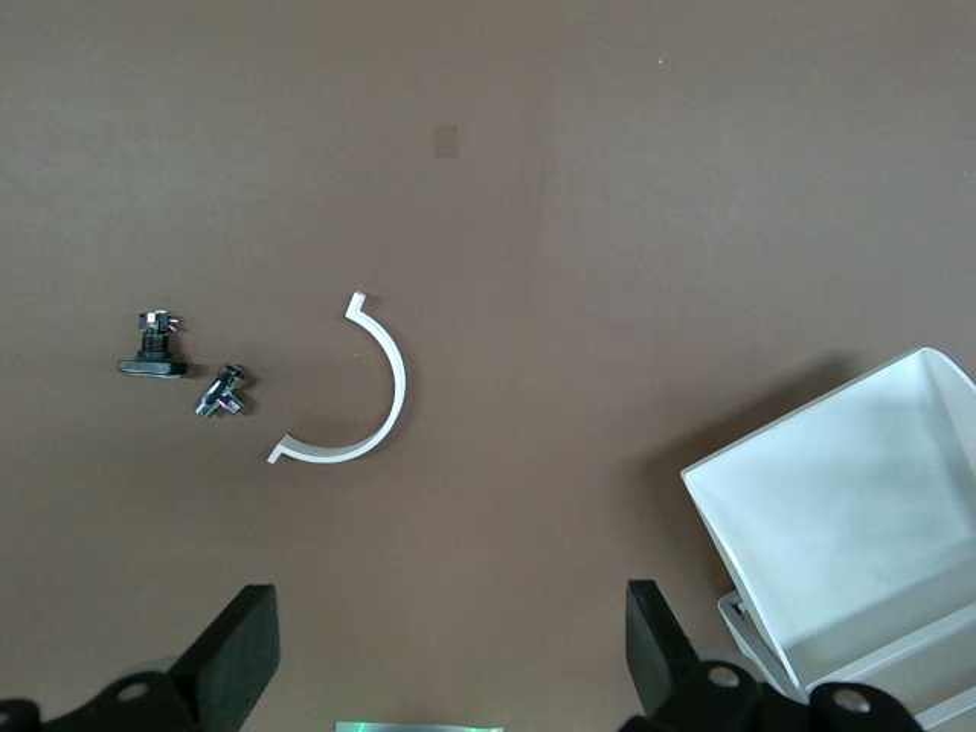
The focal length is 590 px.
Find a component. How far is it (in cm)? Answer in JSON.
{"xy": [154, 359], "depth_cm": 58.2}
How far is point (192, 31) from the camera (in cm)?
54.1
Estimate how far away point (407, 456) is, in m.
0.621
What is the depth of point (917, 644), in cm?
50.1
